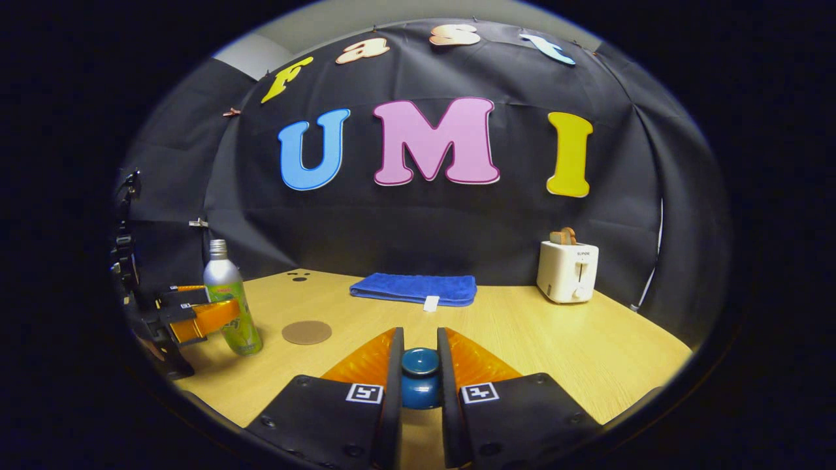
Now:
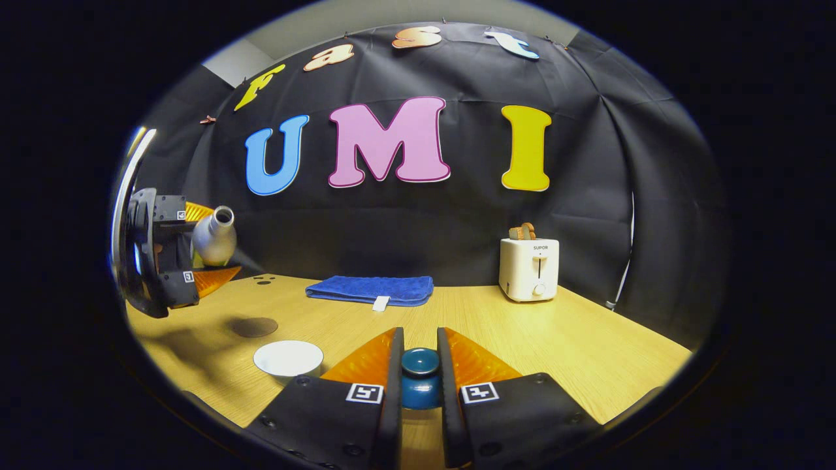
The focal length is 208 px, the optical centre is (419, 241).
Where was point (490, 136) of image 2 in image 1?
[536, 141]
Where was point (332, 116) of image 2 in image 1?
[376, 111]
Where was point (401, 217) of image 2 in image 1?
[448, 217]
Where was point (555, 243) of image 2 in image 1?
[595, 249]
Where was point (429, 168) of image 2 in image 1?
[479, 170]
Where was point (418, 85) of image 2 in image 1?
[464, 85]
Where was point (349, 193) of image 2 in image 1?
[394, 191]
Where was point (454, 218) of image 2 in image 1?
[500, 220]
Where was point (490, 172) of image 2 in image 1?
[535, 177]
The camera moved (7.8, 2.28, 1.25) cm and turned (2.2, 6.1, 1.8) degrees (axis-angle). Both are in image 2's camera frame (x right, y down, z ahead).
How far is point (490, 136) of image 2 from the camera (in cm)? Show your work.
In image 1: (536, 141)
Lens distortion: too large to triangulate
Estimated depth: about 53.4 cm
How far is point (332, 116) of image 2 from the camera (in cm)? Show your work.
In image 1: (376, 111)
Lens distortion: too large to triangulate
Estimated depth: about 57.0 cm
